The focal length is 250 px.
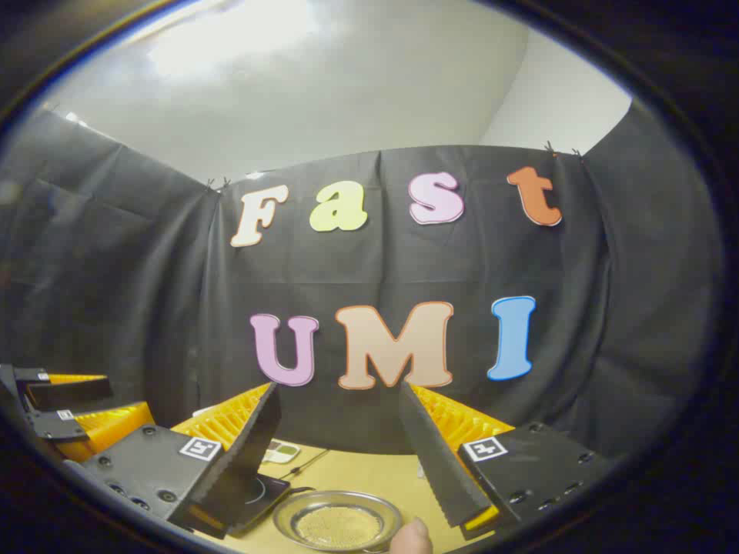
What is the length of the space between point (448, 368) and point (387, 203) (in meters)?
0.676

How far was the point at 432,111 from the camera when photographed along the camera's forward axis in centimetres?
164.9

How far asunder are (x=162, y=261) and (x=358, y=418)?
97.7cm

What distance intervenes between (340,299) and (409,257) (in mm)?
278

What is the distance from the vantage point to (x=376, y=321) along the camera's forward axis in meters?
0.761

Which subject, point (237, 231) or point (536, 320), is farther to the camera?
point (237, 231)

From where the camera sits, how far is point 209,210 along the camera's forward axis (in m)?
0.988

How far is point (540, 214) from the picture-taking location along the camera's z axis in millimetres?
764

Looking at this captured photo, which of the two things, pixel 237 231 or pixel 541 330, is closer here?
pixel 541 330

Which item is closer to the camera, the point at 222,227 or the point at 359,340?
the point at 359,340

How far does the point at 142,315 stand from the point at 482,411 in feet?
4.159

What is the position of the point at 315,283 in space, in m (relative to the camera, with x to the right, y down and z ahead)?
(-0.184, 0.025, 0.833)

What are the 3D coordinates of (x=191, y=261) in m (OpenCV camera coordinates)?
(-0.756, -0.084, 0.852)

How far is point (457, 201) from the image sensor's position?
833 millimetres

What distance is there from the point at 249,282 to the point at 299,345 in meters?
0.347

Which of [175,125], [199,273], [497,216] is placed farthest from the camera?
[175,125]

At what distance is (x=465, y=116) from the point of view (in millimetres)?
1614

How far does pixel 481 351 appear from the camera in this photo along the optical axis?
692mm

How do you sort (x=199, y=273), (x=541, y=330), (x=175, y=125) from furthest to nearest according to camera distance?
(x=175, y=125) → (x=199, y=273) → (x=541, y=330)

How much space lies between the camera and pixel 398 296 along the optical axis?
0.774 m

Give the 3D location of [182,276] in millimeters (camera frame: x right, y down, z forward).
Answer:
(-758, -8, 798)

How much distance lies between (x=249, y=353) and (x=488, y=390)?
2.780 ft

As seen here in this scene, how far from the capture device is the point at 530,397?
0.628 metres
